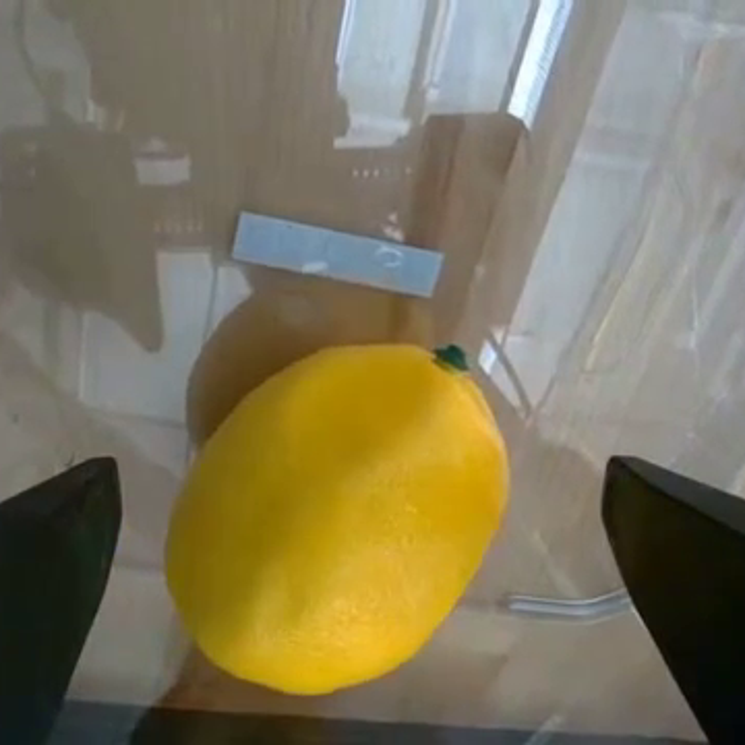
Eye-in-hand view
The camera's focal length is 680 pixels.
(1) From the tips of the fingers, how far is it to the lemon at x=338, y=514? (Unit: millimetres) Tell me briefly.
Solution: The distance separating the lemon at x=338, y=514 from the fingertips is 15 millimetres.
